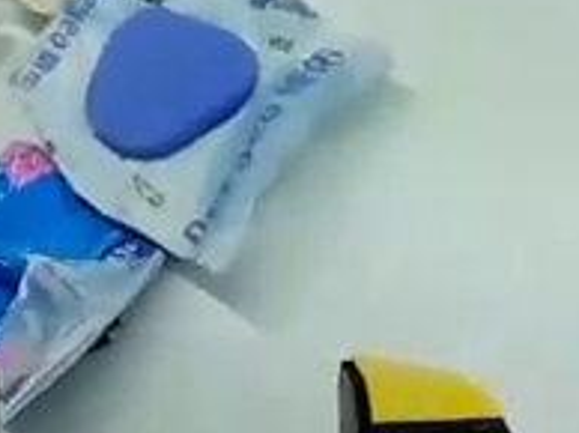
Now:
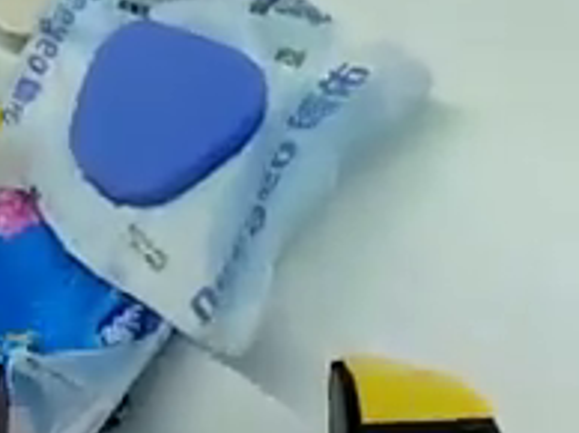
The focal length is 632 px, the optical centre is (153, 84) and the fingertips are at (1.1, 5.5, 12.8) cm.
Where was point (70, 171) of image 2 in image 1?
[82, 129]
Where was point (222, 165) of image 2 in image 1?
[217, 126]
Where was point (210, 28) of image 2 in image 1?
[214, 17]
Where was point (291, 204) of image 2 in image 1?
[274, 149]
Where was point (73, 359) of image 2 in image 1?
[77, 271]
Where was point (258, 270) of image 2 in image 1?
[241, 201]
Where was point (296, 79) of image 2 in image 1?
[284, 59]
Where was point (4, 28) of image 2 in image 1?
[30, 7]
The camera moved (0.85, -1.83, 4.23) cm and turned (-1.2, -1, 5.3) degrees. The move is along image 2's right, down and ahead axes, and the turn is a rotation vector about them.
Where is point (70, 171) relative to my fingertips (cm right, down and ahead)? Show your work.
Match in image 1: (82, 129)
Lens distortion: small
Without the rotation = (82, 129) rotated by (1.2, 1, -5.3) degrees = (97, 121)
Disparity in y = 121 - 171 = -50 px
Pixels from centre = 121 - 84 = 37 px
Depth = (focal length × move down - pixels from centre × move ahead) / disparity = (632 × (-1.83) - 37 × 4.23) / (-50) = (-1156.56 - 156.51) / (-50) = -1313.07 / (-50) = 26.3 cm
Right of the camera = (x - centre x) × depth / focal length = (70 - 153) × 26.3 / 632 = -3.5 cm
Down from the camera = (y - centre y) × depth / focal length = (171 - 84) × 26.3 / 632 = 3.6 cm
Offset = (right, down, depth) - fingertips = (-3.5, 3.6, 26.3) - (1.1, 5.5, 12.8) = (-4.6, -1.9, 13.5) cm
If I closed now, would that point be between the fingertips? no
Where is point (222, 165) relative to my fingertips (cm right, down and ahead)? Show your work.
Match in image 1: (217, 126)
Lens distortion: small
Without the rotation = (217, 126) rotated by (1.2, 1, -5.3) degrees = (231, 106)
Disparity in y = 106 - 165 = -59 px
Pixels from centre = 106 - 84 = 22 px
Depth = (focal length × move down - pixels from centre × move ahead) / disparity = (632 × (-1.83) - 22 × 4.23) / (-59) = (-1156.56 - 93.06) / (-59) = -1249.62 / (-59) = 21.2 cm
Right of the camera = (x - centre x) × depth / focal length = (222 - 153) × 21.2 / 632 = 2.3 cm
Down from the camera = (y - centre y) × depth / focal length = (165 - 84) × 21.2 / 632 = 2.7 cm
Offset = (right, down, depth) - fingertips = (2.3, 2.7, 21.2) - (1.1, 5.5, 12.8) = (1.2, -2.8, 8.4) cm
If I closed now, would that point be between the fingertips? no
